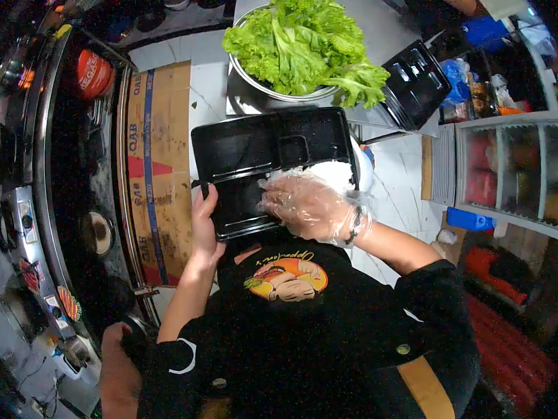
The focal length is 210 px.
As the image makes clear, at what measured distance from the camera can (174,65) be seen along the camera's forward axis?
1.044 m

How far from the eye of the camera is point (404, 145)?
125.7 cm

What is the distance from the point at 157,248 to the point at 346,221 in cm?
134.4

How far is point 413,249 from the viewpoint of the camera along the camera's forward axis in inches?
11.91

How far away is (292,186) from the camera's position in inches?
12.29

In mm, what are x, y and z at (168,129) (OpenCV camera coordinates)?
(-703, -515, 1172)

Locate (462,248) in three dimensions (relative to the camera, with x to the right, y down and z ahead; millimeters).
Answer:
(1608, 341, 1327)

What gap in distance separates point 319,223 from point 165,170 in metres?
1.233

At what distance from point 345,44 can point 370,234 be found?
37.1cm

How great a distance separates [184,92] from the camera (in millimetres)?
1113

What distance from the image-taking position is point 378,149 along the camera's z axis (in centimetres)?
127.2

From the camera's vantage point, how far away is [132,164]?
3.810 ft

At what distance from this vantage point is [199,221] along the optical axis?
30.4 cm

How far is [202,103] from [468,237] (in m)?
2.330

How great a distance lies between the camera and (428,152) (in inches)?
50.24

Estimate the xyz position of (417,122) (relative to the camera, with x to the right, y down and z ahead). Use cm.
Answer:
(39.0, -24.3, 47.3)
